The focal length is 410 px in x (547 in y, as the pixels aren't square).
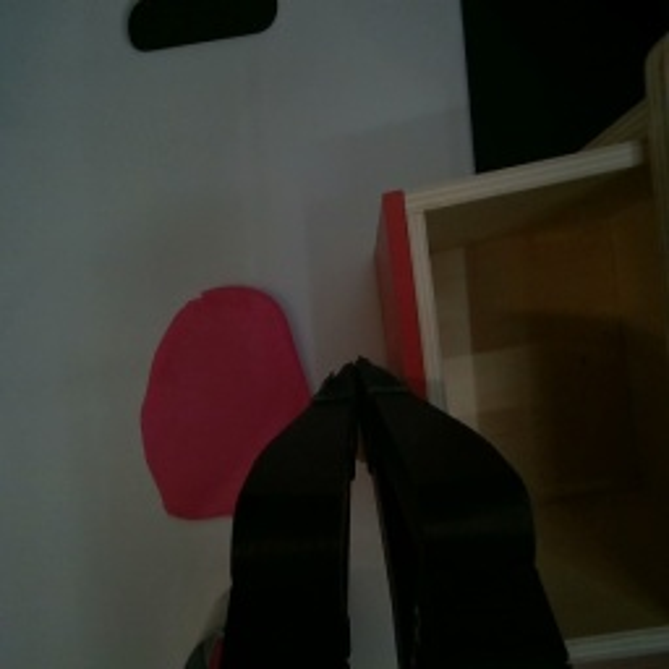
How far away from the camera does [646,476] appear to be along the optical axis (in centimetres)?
19.8

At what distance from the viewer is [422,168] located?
0.214 meters

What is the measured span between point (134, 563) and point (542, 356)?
228mm

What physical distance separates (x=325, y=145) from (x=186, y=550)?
0.177 metres

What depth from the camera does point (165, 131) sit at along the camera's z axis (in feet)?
0.716

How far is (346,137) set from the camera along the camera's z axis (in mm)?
215

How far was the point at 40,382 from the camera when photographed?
0.219 m

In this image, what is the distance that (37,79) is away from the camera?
0.221 m

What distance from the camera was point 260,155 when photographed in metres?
0.216

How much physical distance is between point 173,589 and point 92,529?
5.0 cm

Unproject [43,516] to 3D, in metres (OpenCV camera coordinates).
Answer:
(-0.157, 0.074, 0.219)

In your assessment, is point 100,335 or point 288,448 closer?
point 288,448

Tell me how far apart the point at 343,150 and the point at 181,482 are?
0.156 meters

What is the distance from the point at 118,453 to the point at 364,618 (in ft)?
0.479

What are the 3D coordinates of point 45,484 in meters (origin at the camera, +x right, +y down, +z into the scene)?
(-0.156, 0.061, 0.219)

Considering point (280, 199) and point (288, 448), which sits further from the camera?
point (280, 199)

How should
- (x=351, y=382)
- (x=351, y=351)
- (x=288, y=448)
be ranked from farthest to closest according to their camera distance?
1. (x=351, y=351)
2. (x=351, y=382)
3. (x=288, y=448)

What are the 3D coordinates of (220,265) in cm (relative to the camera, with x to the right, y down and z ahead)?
(-6.0, -2.8, 21.6)

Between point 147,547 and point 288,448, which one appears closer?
point 288,448

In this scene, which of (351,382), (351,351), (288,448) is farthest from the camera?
(351,351)

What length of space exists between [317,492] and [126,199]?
0.642 feet

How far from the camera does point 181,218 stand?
8.56 inches

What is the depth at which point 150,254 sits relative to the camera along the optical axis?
21.8 cm
